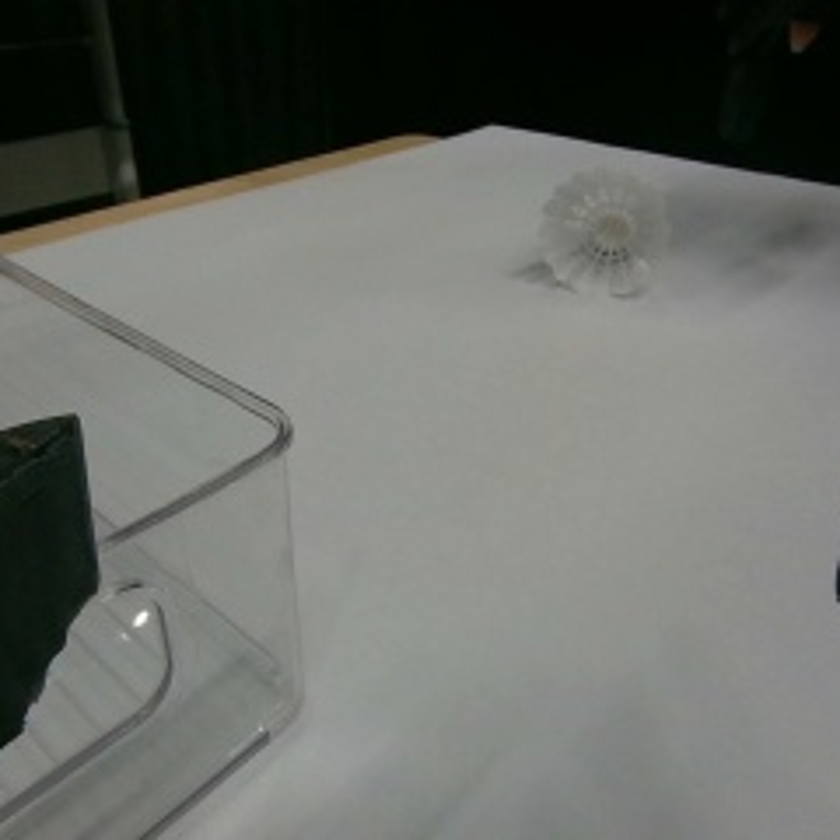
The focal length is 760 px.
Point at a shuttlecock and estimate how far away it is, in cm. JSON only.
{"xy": [603, 229], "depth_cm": 39.2}
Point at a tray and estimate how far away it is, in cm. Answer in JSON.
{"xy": [180, 376], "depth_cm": 15.6}
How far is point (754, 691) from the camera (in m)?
0.188
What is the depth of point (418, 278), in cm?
40.2
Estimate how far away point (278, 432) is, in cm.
13.7
